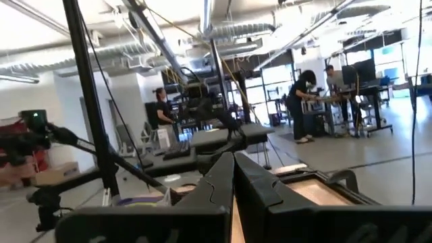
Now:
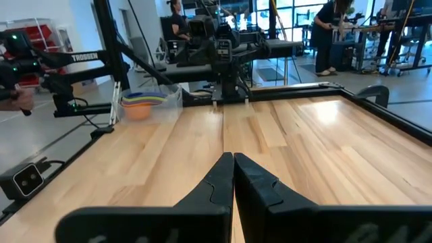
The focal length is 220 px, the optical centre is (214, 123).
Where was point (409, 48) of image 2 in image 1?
[368, 111]
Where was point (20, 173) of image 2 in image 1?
out of view
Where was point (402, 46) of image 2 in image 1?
[362, 110]
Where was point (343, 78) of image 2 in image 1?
[321, 144]
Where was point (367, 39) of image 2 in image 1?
[332, 106]
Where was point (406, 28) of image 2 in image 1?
[361, 96]
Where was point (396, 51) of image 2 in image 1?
[359, 116]
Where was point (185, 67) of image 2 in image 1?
[171, 159]
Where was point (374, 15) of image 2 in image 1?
[332, 88]
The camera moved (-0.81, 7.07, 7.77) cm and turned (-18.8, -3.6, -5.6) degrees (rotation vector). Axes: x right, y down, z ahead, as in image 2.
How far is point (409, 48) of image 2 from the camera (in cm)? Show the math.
Same point in image 1: (368, 111)
Lens distortion: small
Corrected for the turn = (368, 111) rotated by (18.8, 3.6, 5.6) degrees = (405, 50)
Shift in x = 405 - 409 = -4 px, too small to triangulate
Estimated depth ≈ 426.5 cm
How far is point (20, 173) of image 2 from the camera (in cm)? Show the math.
Same point in image 1: out of view, so can't triangulate
Estimated depth ≈ 36.1 cm
